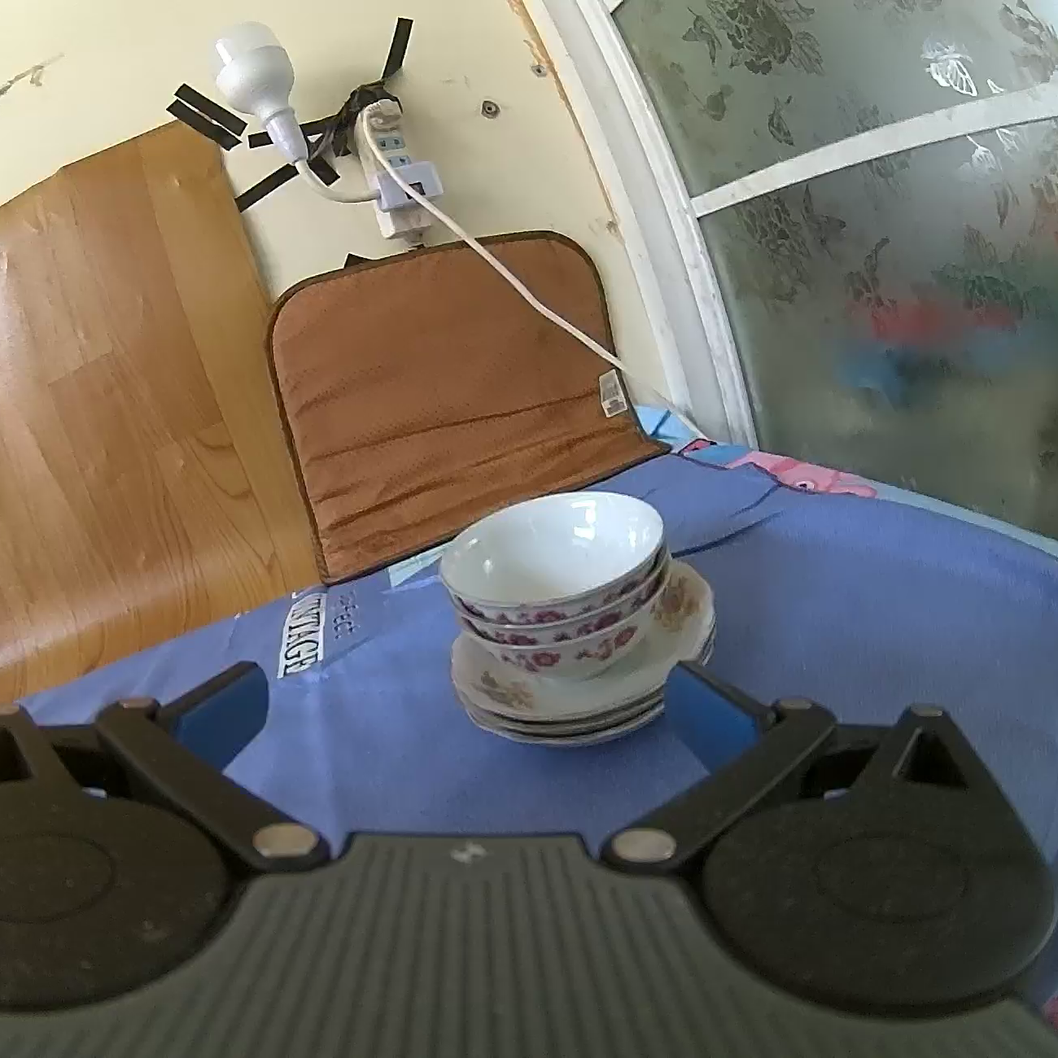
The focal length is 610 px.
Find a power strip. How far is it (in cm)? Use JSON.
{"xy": [391, 142], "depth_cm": 53.1}
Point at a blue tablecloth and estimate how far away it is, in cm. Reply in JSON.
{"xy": [889, 652], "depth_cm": 19.8}
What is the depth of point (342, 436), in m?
0.602
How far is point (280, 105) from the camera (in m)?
0.454
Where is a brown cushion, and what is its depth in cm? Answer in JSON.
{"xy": [457, 400], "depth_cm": 61.6}
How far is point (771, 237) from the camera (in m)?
0.481
